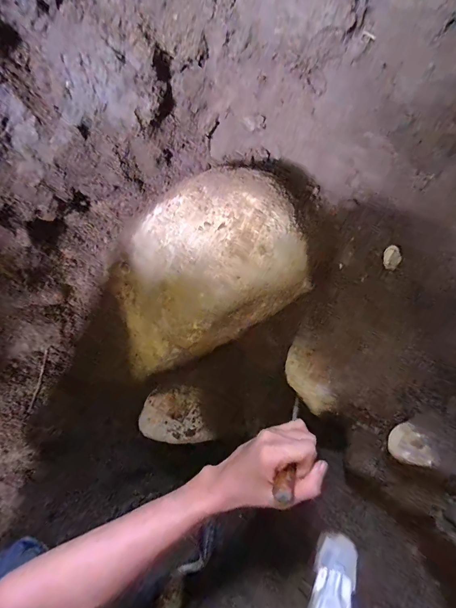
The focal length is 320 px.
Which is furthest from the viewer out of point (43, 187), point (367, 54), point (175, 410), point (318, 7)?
point (175, 410)

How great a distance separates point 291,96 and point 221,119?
0.099m

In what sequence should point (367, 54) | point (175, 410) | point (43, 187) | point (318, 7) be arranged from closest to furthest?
point (318, 7) < point (367, 54) < point (43, 187) < point (175, 410)

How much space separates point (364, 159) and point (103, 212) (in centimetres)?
39.9

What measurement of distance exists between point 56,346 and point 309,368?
0.400 meters

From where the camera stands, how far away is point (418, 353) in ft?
1.237

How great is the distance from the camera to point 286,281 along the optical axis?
1.275 feet

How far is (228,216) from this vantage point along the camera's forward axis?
0.369 metres

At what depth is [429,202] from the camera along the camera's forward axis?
37.9cm

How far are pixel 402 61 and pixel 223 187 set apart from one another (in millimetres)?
229

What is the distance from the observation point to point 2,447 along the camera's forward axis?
46.4cm

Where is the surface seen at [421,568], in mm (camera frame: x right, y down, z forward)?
(235, 320, 384)

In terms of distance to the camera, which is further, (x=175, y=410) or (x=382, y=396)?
(x=175, y=410)

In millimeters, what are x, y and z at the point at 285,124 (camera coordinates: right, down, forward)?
(77, -239, 422)

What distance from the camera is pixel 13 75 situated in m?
0.338

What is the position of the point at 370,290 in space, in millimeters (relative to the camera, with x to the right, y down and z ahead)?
(194, -19, 430)

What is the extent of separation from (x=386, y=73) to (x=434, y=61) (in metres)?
0.049

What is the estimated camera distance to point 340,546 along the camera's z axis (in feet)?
0.673

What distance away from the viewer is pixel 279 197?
38.0cm

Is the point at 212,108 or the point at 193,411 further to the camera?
the point at 193,411

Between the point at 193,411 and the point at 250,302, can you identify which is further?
the point at 193,411

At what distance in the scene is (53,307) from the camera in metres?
0.514

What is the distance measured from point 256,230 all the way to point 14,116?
0.303m
